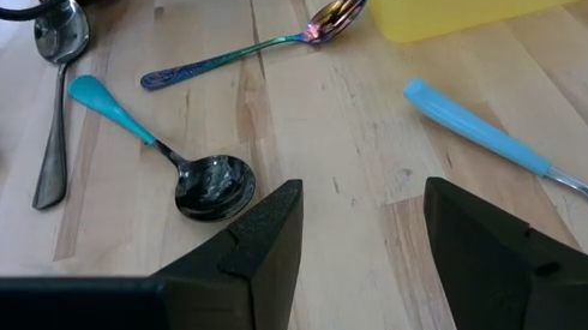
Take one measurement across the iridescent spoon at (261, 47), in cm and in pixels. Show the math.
Actual size ≈ 16.1 cm
Opposite edges: (155, 89), (363, 7)
Size in pixels = √((363 - 155)² + (89 - 7)²) = 224 px
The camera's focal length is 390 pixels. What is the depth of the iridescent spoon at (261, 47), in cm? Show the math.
Depth = focal length · actual size / size in pixels = 390 · 16.1 / 224 = 28.0 cm
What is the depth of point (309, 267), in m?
0.190
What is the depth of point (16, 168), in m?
0.252
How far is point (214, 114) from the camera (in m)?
0.259
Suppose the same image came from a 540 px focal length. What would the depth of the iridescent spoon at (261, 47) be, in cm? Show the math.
Depth = focal length · actual size / size in pixels = 540 · 16.1 / 224 = 38.8 cm
